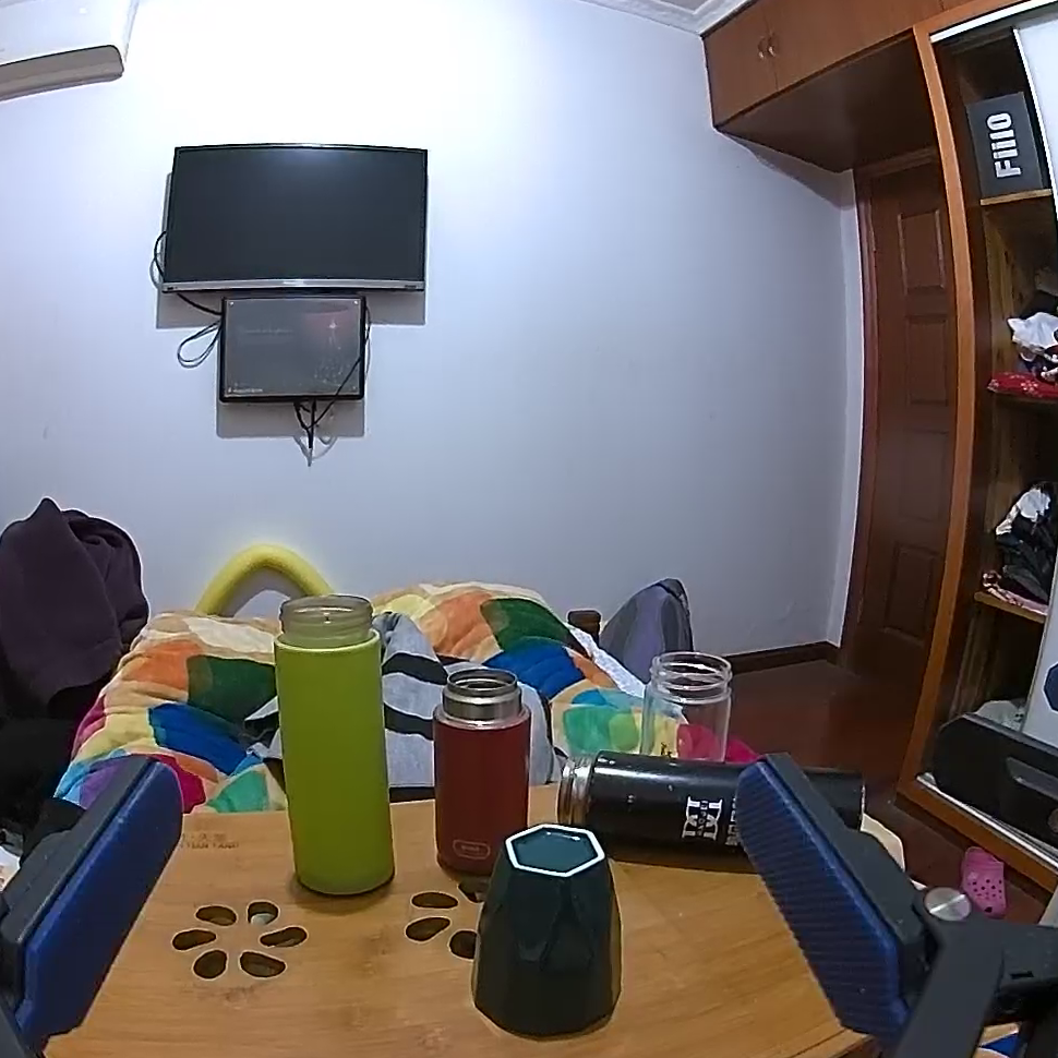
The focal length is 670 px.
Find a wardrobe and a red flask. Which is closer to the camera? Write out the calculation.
Wardrobe: at (1007, 542), depth ≈ 126.4 cm
Red flask: at (483, 777), depth ≈ 39.1 cm
Depths: 39.1 < 126.4
Closer to the camera: red flask
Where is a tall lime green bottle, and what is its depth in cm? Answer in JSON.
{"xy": [336, 744], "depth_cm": 36.6}
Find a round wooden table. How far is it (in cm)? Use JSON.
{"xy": [352, 1055], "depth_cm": 24.6}
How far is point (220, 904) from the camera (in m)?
0.358
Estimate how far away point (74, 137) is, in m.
1.448
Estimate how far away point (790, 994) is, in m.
0.265
